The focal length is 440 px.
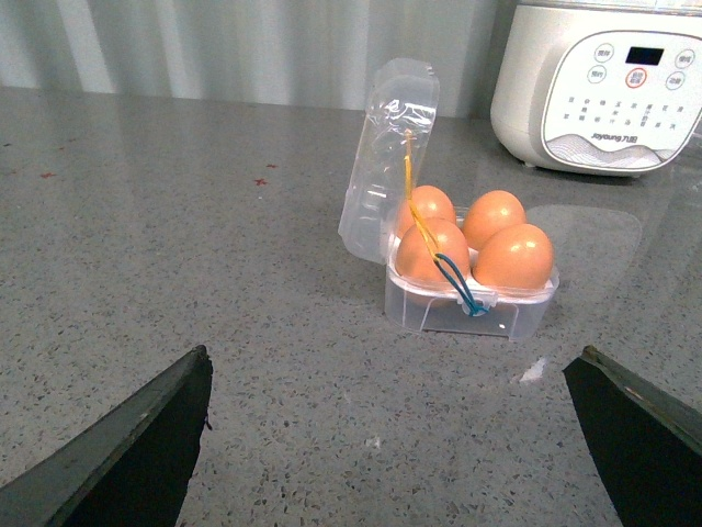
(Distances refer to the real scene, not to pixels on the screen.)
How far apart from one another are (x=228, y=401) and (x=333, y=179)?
0.295 metres

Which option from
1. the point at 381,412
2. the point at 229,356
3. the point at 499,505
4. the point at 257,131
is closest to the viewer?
the point at 499,505

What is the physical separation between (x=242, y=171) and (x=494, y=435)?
365mm

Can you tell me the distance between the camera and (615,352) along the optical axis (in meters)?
0.253

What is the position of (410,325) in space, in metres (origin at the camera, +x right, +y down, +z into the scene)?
(0.035, 0.033, 0.258)

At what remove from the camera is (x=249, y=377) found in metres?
0.223

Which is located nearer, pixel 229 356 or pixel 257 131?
pixel 229 356

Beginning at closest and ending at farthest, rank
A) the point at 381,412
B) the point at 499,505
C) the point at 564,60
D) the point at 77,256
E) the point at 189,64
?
the point at 499,505, the point at 381,412, the point at 77,256, the point at 564,60, the point at 189,64

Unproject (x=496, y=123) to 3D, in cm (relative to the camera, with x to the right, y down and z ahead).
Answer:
(18.1, -18.2, 54.1)

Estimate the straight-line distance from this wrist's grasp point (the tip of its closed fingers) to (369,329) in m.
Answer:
0.157

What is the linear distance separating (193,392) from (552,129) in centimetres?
46.9

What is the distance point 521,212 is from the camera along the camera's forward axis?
0.280 m

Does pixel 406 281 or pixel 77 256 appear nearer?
pixel 406 281

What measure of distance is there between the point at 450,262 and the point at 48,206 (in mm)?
346

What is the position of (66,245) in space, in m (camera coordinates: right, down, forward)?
(-0.210, -0.018, 0.321)

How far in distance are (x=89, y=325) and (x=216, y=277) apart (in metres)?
0.080

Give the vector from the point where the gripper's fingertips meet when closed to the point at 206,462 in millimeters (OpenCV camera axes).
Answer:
(-69, 59, 80)

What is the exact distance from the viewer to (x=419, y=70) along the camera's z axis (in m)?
0.195

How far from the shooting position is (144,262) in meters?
0.306

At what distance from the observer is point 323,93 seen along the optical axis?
71.6cm

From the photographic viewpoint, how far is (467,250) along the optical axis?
0.245 m

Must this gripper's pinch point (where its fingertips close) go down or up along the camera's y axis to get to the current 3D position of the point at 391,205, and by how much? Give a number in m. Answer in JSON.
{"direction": "up", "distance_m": 0.053}

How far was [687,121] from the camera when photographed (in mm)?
432

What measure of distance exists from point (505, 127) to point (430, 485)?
1.481ft

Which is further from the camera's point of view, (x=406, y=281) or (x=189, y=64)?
(x=189, y=64)

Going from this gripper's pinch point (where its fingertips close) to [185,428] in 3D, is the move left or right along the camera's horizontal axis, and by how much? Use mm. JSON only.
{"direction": "left", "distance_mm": 42}

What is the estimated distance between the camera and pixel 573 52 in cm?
41.5
